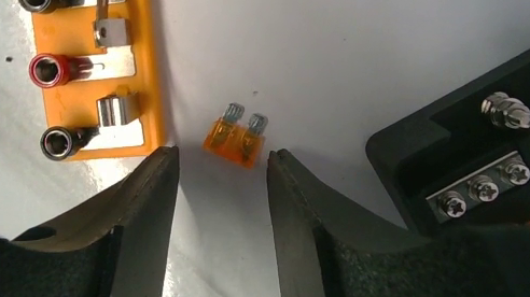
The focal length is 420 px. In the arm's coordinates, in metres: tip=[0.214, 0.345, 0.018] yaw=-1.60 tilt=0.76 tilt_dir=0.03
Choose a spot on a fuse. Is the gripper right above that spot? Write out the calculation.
Fuse: pixel (233, 141)
Going straight down, the gripper lands at: (215, 154)
Offset right in the picture ≈ 0.007 m
Offset up in the picture ≈ 0.004 m
Picture right, in the arm's axes = (cos(yaw), sin(yaw)) = (cos(-1.60), sin(-1.60)) = (-0.029, -1.000)
Picture up, in the arm's axes = (-sin(yaw), cos(yaw)) = (1.000, -0.029)
Move = offset right * picture right + offset up * picture up = 0.007 * (-0.029, -1.000) + 0.004 * (1.000, -0.029) = (0.004, -0.007) m
Target = tip + move = (0.214, 0.345) + (0.004, -0.007) = (0.218, 0.338) m
Distance to move = sqrt(0.004^2 + (-0.007)^2) = 0.008 m
Lined up (within 0.02 m)? 0.008 < 0.02, so yes
